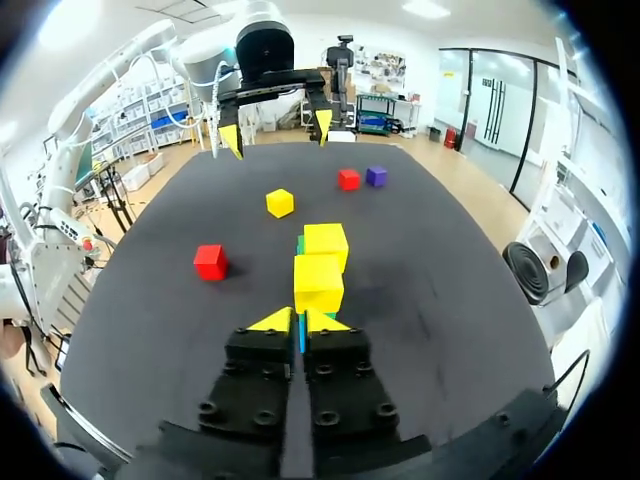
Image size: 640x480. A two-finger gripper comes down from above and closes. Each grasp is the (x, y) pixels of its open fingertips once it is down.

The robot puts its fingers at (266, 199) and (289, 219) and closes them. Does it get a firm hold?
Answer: Yes

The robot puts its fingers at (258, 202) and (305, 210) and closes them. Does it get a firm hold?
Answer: Yes

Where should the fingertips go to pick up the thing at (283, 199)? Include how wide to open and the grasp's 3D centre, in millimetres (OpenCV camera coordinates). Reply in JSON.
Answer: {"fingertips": [[266, 213], [294, 201]], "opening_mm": 54, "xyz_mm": [-40, -40, 332]}

